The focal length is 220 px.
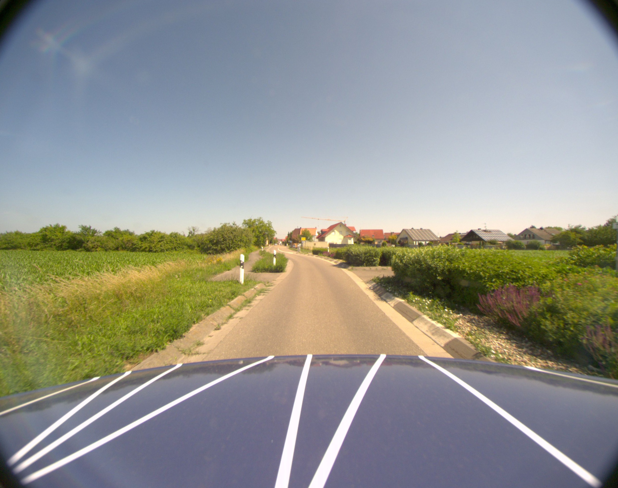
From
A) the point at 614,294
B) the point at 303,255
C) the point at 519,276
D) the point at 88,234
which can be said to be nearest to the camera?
the point at 614,294

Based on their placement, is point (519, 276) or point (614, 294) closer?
point (614, 294)

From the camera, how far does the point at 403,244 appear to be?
77040mm

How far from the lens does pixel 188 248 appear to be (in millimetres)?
48771

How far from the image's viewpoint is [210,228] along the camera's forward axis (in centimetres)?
4870

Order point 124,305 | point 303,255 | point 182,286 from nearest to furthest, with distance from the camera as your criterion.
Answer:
point 124,305 < point 182,286 < point 303,255

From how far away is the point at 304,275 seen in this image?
38.1 ft

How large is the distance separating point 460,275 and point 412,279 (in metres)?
1.09

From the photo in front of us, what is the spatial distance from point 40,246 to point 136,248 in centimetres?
2746

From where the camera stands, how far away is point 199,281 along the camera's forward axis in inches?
331

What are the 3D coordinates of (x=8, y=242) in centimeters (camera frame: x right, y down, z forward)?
(-8767, -116, 6314)

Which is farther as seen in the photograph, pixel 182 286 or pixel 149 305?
pixel 182 286

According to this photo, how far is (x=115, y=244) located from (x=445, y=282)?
225 feet

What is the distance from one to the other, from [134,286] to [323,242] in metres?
73.0

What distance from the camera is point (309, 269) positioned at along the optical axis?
14.2m

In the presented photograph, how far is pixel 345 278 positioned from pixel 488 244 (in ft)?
277

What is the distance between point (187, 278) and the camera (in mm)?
9587

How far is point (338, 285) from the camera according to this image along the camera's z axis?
8759mm

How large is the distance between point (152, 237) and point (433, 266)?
59.0 meters

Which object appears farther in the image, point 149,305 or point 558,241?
point 558,241

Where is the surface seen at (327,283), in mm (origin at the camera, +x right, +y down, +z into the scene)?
(751, 1583, 9363)

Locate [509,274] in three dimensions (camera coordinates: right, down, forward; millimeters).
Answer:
(4049, 568, 4408)

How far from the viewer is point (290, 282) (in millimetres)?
9526
